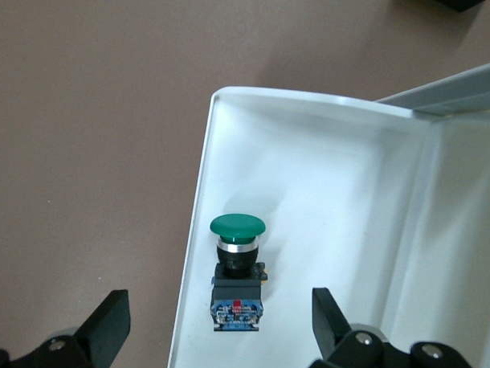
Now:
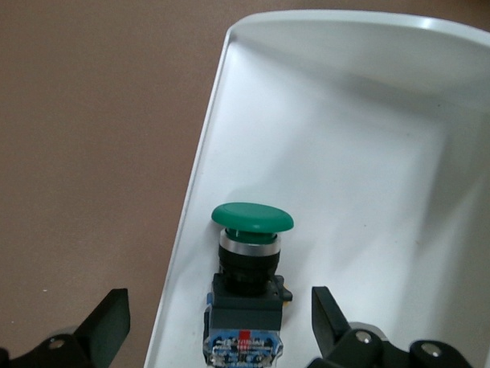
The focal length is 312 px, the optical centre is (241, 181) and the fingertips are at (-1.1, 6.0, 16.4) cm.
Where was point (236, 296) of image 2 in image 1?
[230, 279]
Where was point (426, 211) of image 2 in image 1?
[371, 210]
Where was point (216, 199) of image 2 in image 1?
[214, 212]
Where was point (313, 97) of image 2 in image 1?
[279, 135]
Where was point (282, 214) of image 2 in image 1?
[258, 222]
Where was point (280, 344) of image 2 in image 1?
[261, 308]
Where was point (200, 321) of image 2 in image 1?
[209, 295]
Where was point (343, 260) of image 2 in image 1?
[309, 249]
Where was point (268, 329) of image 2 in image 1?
[253, 298]
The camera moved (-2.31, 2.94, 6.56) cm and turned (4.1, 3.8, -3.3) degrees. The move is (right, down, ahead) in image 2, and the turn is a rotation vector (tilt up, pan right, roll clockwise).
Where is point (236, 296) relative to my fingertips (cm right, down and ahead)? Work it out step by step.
Match in image 1: (230, 279)
Lens distortion: small
With the camera's turn undone = (230, 279) rotated by (-4.1, -3.8, 3.3) degrees = (202, 303)
Parallax in x = 202 - 236 = -34 px
Pixels from centre = 202 - 241 = -39 px
Depth = (focal length · move right - pixels from centre · move ahead) / parallax = (312 · (-2.31) - (-39) · 6.56) / (-34) = (-720.72 - (-255.84)) / (-34) = -464.88 / (-34) = 13.7 cm
Right of the camera = (x - centre x) · depth / focal length = (236 - 241) · 13.7 / 312 = -0.2 cm
Down from the camera = (y - centre y) · depth / focal length = (296 - 181) · 13.7 / 312 = 5.0 cm
Offset = (right, down, depth) - fingertips = (-0.2, 5.0, 13.7) - (-1.1, 6.0, 16.4) = (0.9, -1.0, -2.7) cm
Between the fingers? maybe
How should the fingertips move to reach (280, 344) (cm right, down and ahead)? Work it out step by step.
Match in image 1: (261, 308)
Lens distortion: small
With the camera's turn undone = (261, 308) rotated by (-4.1, -3.8, 3.3) degrees = (232, 335)
Parallax in x = 232 - 280 = -48 px
Pixels from centre = 232 - 241 = -9 px
Depth = (focal length · move right - pixels from centre · move ahead) / parallax = (312 · (-2.31) - (-9) · 6.56) / (-48) = (-720.72 - (-59.04)) / (-48) = -661.68 / (-48) = 13.8 cm
Right of the camera = (x - centre x) · depth / focal length = (280 - 241) · 13.8 / 312 = 1.7 cm
Down from the camera = (y - centre y) · depth / focal length = (344 - 181) · 13.8 / 312 = 7.2 cm
Offset = (right, down, depth) - fingertips = (1.7, 7.2, 13.8) - (-1.1, 6.0, 16.4) = (2.8, 1.2, -2.6) cm
Between the fingers? maybe
